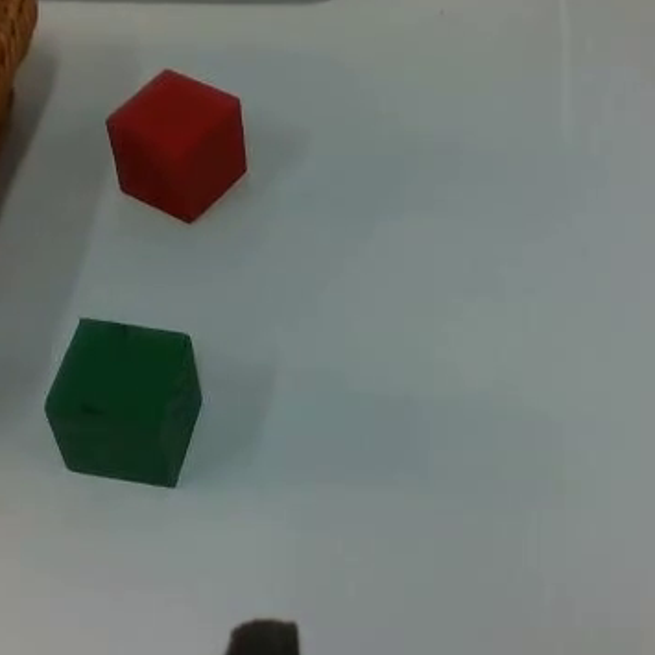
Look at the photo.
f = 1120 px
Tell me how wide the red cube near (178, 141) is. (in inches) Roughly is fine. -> About 3 inches across.
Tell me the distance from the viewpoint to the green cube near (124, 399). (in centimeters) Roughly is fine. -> The green cube near (124, 399) sits about 45 centimeters away.
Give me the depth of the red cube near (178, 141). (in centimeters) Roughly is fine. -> Estimated at 55 centimeters.
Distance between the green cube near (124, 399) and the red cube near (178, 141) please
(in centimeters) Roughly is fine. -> It comes to 16 centimeters.
